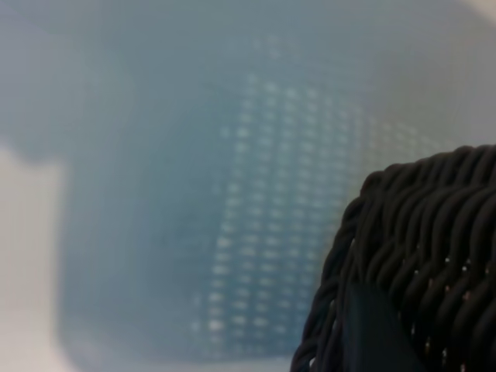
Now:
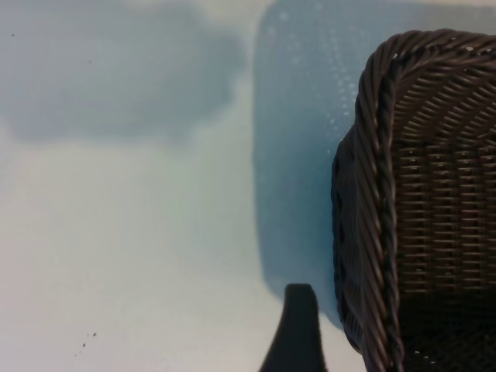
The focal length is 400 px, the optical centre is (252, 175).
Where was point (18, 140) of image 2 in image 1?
out of view
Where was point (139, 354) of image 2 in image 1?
out of view
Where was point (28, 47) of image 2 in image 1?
out of view
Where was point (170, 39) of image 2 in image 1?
out of view
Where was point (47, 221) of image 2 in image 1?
out of view
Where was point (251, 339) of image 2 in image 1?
out of view
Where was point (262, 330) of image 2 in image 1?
out of view
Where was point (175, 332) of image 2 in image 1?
out of view
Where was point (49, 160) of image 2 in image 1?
out of view
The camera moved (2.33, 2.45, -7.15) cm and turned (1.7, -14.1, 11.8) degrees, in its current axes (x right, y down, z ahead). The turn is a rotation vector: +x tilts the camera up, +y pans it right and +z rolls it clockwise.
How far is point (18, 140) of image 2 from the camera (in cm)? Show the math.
In image 1: out of view, so can't triangulate
Depth ≈ 21.6 cm
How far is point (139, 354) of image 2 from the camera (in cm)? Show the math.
In image 1: out of view, so can't triangulate
Depth ≈ 22.9 cm
